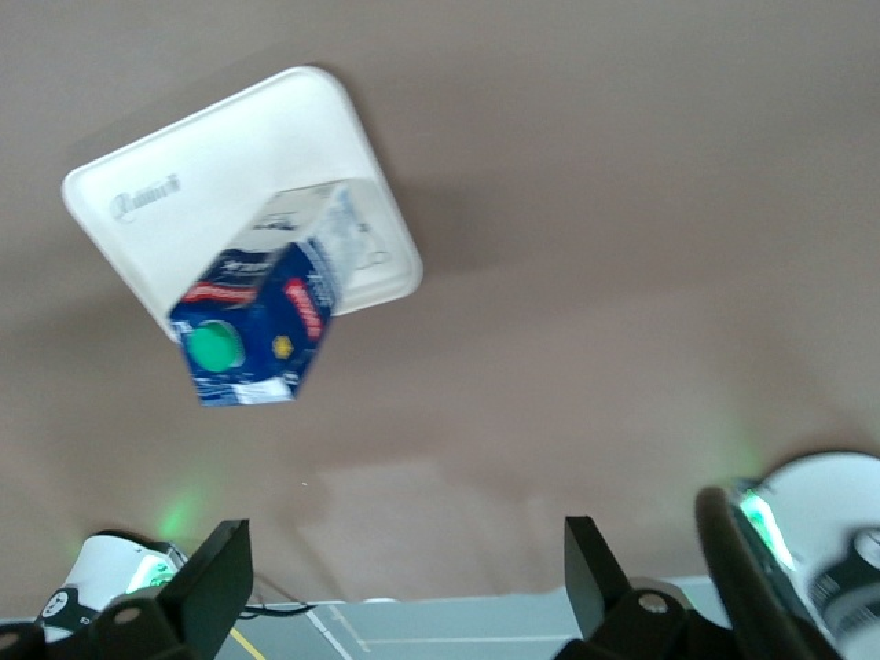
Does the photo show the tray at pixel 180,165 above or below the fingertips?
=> above
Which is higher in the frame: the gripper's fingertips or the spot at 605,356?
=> the spot at 605,356
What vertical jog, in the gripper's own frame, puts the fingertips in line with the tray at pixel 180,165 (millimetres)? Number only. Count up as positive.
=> +172
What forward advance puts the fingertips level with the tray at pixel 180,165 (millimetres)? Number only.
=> 334
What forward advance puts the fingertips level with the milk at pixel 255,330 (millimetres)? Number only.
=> 169
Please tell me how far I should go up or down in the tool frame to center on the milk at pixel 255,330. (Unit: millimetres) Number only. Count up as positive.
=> +42
